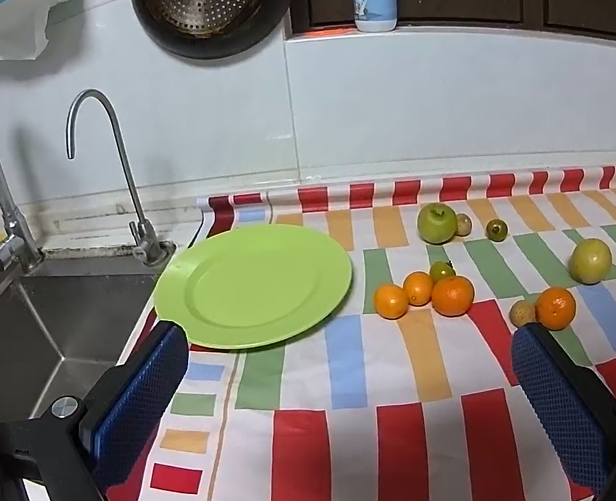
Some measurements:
the depth at the point at (199,149)? Roughly is fine. Don't use digits. -> five hundred fifty-four millimetres
the depth at the point at (293,180)? Roughly is fine. Don't use digits. -> five hundred seventy-one millimetres
the depth at the point at (489,188)? Roughly is fine. Don't use digits. -> five hundred thirty-seven millimetres
the depth at the point at (472,448)? Roughly is fine. Don't use digits. -> two hundred forty-one millimetres
the depth at the point at (425,278)? Roughly is fine. Don't use digits. -> three hundred seventy-five millimetres
the depth at the point at (453,214)? Roughly is fine. Don't use digits. -> four hundred forty-eight millimetres
